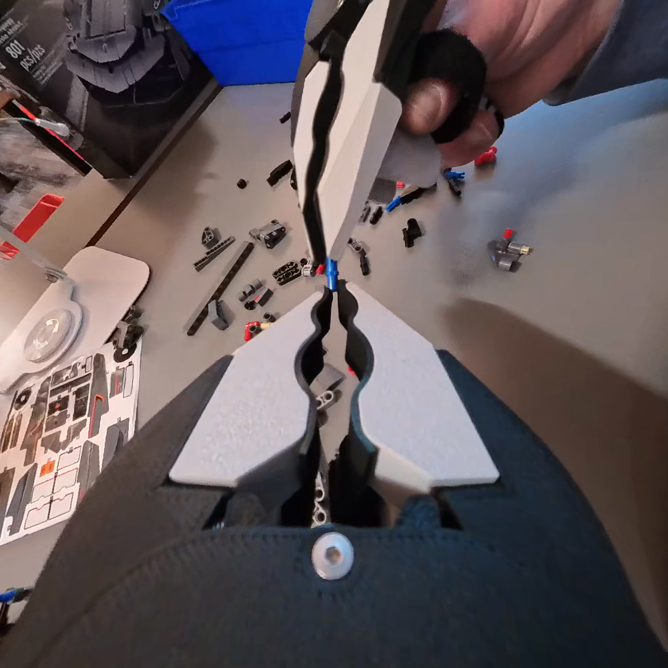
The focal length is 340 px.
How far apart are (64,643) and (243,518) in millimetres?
24

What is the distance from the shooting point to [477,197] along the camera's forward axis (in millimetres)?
252

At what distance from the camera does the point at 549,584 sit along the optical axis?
4.7 centimetres

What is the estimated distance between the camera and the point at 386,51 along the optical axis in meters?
0.115

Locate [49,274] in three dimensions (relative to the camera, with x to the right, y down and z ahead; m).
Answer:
(-0.323, -0.068, 0.383)

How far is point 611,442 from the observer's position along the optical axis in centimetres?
16.5

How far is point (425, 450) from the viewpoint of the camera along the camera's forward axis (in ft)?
0.227

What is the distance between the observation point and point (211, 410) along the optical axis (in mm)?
78

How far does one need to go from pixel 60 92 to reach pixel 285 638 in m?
0.568

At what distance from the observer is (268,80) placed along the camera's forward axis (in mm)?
445

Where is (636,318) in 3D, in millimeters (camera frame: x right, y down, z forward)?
(165, -8, 182)

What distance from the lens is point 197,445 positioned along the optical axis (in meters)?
0.071

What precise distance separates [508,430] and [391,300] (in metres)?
0.176

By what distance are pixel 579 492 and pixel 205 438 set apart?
0.073 metres

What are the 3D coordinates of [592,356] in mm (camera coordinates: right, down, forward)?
(141, 12, 183)

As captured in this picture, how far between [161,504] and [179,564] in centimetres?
1.4

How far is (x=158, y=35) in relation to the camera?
0.449m

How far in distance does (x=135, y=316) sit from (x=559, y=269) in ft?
1.190
